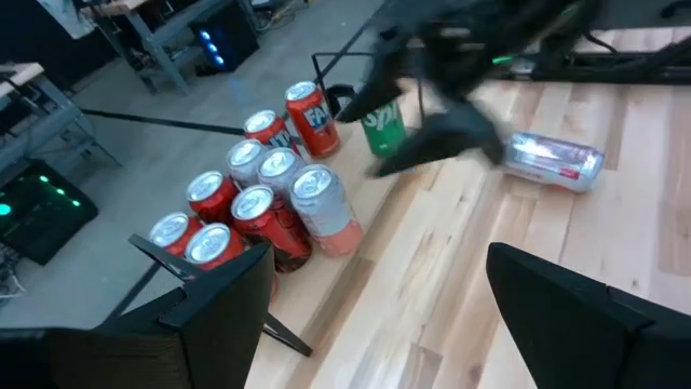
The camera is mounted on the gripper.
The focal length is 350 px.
forward fingertip travel left to the green can - 44 centimeters
the green can left or right of hand - right
